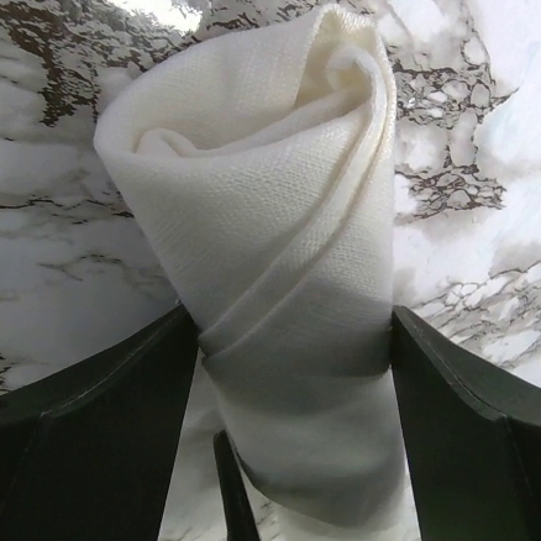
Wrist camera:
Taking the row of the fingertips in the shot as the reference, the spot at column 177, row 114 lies above it.
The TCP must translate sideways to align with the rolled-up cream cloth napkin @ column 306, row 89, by 0.5 cm to the right.
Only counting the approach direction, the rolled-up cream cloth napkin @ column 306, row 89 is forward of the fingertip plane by 2.8 cm.
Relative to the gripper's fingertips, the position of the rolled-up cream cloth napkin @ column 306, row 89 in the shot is higher.
